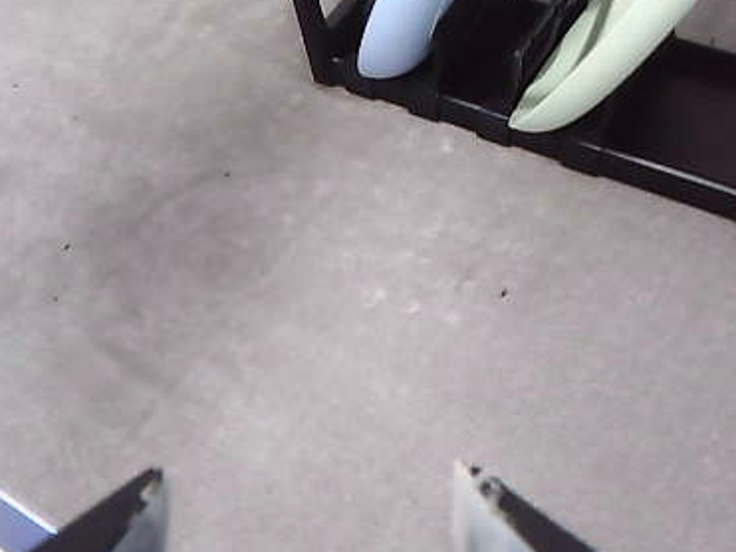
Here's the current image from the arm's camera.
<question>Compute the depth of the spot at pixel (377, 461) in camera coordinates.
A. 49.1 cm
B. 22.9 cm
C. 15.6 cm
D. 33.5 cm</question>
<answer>A. 49.1 cm</answer>
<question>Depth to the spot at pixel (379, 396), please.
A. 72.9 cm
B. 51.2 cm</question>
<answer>B. 51.2 cm</answer>
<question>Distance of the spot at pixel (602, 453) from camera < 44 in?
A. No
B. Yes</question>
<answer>B. Yes</answer>
